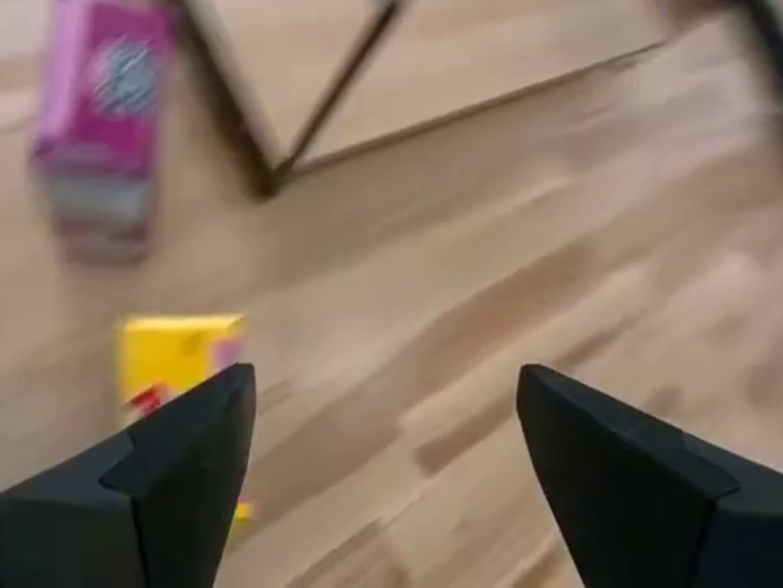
> Is the separation between the yellow box near (183, 368) and the tool tip below 0.045 m? Format: JSON
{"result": false}
